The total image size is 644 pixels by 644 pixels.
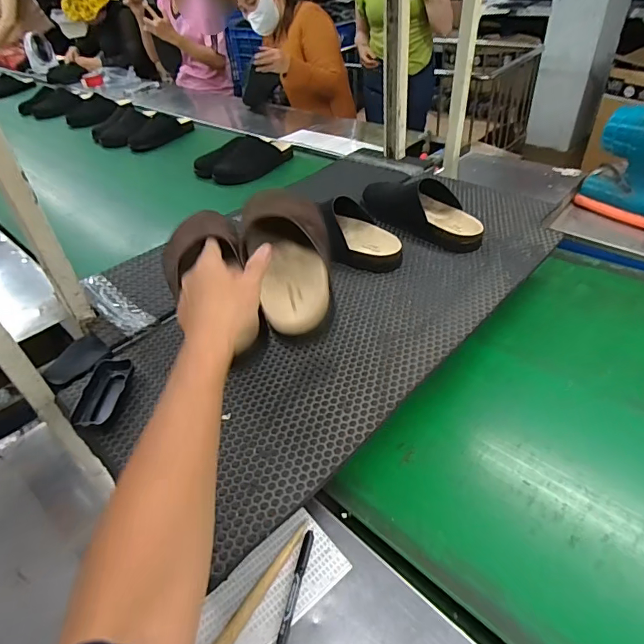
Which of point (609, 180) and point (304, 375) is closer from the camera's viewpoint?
point (304, 375)

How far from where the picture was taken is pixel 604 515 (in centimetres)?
51.4

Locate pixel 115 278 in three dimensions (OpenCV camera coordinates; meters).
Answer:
(-0.393, -0.083, 0.850)

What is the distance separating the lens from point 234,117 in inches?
92.41

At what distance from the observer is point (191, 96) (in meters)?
2.212

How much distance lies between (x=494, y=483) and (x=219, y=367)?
404 mm

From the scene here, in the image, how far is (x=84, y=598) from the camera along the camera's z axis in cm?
24.9

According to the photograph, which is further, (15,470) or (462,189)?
(462,189)

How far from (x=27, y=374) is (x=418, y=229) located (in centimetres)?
68.4

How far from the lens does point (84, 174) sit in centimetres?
145.5

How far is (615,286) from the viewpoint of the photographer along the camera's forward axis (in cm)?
83.4

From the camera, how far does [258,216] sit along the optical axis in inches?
20.16

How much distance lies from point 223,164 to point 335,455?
97.3 cm

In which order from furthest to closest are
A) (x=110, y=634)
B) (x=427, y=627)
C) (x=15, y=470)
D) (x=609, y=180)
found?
(x=609, y=180) → (x=15, y=470) → (x=427, y=627) → (x=110, y=634)

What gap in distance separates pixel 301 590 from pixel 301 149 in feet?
4.024

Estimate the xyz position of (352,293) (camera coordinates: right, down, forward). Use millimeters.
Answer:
(52, -48, 747)

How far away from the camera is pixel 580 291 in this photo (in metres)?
0.838

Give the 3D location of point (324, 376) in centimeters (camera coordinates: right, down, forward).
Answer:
(0.3, 7.5, 61.3)

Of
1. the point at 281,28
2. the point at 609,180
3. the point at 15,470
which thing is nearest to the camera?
the point at 15,470

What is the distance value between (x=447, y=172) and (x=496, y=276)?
1.785 feet

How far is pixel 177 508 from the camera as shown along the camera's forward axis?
29.2 cm

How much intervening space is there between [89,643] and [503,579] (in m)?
0.421

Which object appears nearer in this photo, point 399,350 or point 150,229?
point 399,350
